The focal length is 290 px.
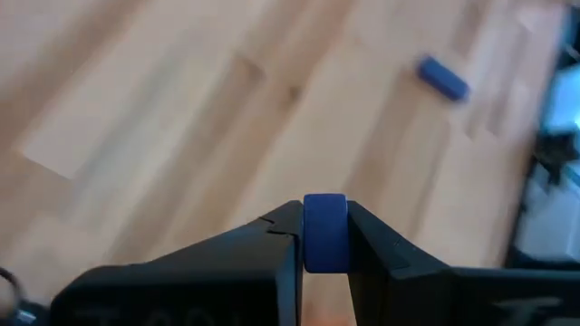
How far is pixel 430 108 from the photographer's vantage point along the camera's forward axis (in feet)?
1.214

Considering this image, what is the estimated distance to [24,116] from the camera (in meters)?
0.234

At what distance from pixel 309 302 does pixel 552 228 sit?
0.343 m

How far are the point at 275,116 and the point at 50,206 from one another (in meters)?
0.206

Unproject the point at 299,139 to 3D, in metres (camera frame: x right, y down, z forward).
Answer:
(0.007, -0.027, 0.307)

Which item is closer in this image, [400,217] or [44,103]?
[44,103]

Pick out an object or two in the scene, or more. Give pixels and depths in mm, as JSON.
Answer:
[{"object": "dark blue block", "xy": [323, 230], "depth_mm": 90}]

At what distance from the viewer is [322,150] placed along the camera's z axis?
0.313 meters

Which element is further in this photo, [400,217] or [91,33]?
[400,217]

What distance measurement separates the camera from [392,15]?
0.376m

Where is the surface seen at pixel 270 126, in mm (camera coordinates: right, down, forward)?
(-23, -41, 299)

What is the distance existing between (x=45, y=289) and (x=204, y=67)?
8.88 inches

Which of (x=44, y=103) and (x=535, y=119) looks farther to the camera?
(x=535, y=119)

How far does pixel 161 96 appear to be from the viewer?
0.270m

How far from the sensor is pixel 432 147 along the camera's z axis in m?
0.361

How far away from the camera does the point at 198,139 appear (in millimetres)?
274

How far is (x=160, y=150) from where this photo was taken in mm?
262

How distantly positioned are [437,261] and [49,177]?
283mm
